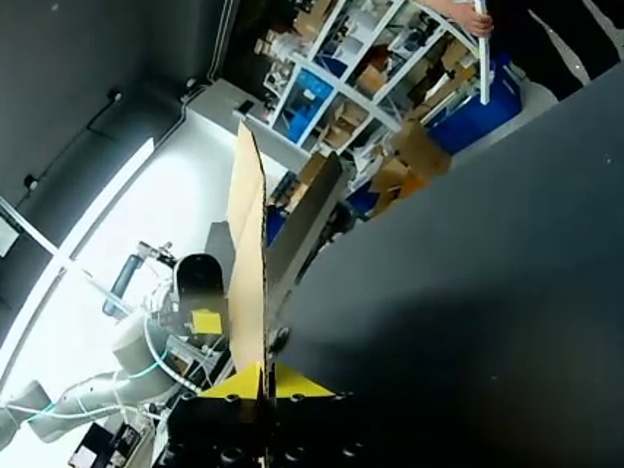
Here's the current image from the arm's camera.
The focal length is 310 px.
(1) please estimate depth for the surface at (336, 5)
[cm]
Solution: 189.5
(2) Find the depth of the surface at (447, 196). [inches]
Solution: 16.2
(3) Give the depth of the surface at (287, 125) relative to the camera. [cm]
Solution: 363.5
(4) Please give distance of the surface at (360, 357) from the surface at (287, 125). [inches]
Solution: 142.6
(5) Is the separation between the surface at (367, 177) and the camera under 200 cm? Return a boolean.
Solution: false
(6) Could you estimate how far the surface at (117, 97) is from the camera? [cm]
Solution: 295.5
